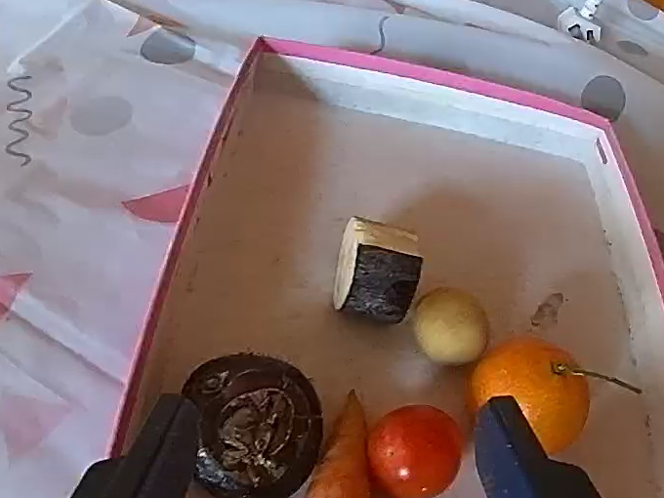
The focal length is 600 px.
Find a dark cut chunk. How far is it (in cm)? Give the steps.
Pixel: (379, 269)
Edge pixels: (365, 321), (388, 227)
Apparent size = √((388 - 365)² + (321 - 227)²) = 97 px
Physical size ≈ 3.2 cm
Distance = focal length · physical size / apparent size = 600 · 3.2 / 97 = 19.8 cm
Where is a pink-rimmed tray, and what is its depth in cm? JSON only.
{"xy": [652, 252], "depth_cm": 23.0}
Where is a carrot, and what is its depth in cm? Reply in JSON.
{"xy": [340, 496], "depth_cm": 15.3}
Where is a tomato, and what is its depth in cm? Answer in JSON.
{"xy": [415, 452], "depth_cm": 16.0}
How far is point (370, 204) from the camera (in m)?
0.253
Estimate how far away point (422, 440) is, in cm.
16.2
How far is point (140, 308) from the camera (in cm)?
20.3
